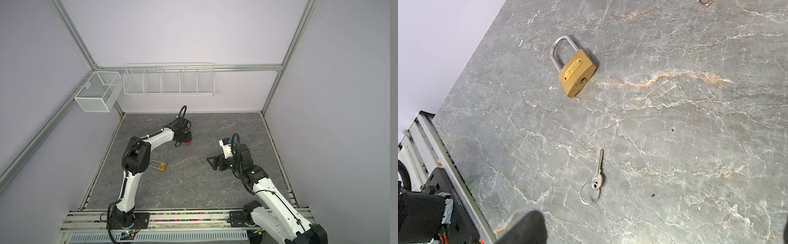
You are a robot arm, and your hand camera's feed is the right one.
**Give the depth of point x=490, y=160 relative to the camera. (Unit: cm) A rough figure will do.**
52

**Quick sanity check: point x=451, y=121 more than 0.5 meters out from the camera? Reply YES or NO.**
YES

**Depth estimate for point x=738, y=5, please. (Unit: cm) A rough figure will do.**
28

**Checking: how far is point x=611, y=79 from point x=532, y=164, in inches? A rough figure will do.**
6

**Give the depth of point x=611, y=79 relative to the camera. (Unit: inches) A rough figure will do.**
15

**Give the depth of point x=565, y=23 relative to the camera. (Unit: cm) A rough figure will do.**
50

